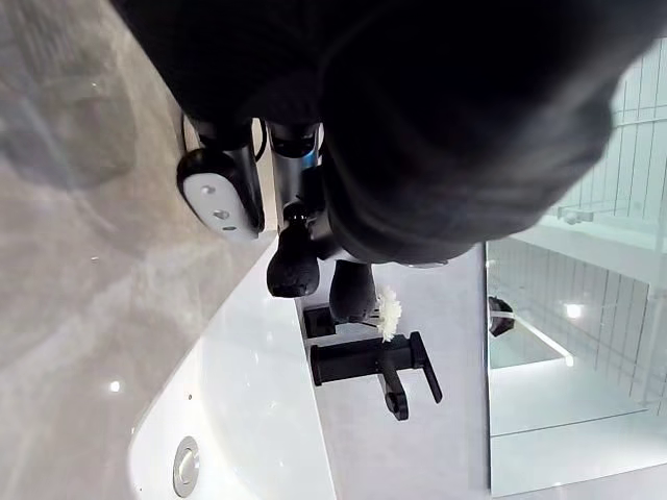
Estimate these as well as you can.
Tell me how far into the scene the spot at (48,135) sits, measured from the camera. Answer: Estimated at 8.3 cm.
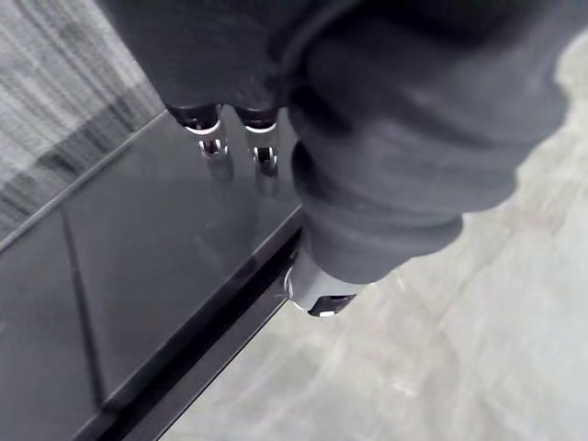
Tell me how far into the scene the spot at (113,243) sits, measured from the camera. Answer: Estimated at 17.3 cm.
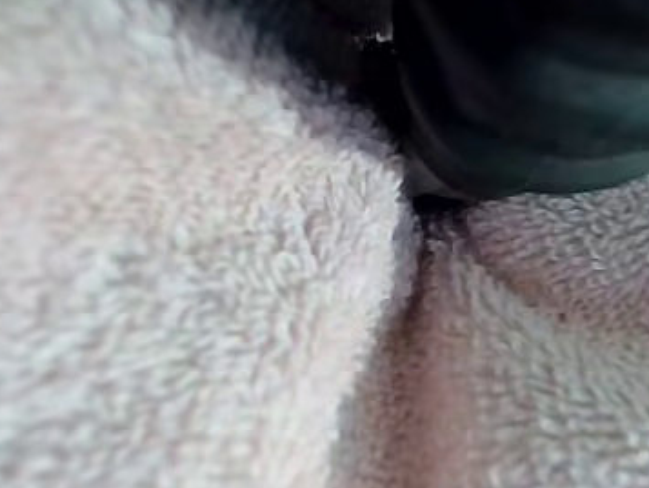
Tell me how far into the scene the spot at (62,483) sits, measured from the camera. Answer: Estimated at 7.2 cm.
